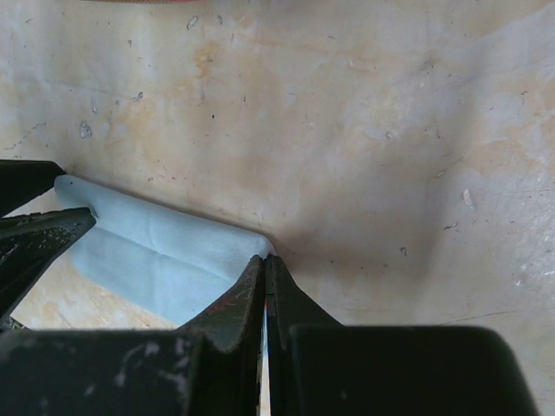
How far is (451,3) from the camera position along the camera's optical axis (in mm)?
102

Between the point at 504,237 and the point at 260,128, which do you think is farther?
the point at 260,128

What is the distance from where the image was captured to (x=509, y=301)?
0.376ft

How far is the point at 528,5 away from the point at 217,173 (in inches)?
4.55

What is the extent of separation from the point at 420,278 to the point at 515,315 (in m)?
0.03

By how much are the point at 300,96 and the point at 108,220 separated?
12.1cm

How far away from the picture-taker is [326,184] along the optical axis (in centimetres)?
13.3

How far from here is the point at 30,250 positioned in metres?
0.16

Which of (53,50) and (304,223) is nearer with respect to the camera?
(304,223)

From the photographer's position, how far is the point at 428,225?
0.12 metres

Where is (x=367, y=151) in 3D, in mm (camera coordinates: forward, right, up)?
(123, 31, 19)

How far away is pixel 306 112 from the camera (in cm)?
12.9

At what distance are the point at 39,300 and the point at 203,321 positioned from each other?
23.1 centimetres

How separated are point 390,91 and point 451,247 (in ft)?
0.18

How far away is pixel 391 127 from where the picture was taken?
11.8 centimetres

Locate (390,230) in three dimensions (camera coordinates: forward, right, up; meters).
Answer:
(0.126, 0.040, -0.008)

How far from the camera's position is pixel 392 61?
113 millimetres

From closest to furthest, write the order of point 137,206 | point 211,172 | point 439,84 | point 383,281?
point 439,84
point 383,281
point 211,172
point 137,206

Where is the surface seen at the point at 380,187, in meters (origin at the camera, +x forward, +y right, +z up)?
(0.124, 0.036, 0.007)

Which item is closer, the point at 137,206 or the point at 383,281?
the point at 383,281

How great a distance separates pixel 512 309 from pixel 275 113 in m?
0.10

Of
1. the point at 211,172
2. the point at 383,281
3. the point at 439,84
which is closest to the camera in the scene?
the point at 439,84

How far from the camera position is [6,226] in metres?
0.15
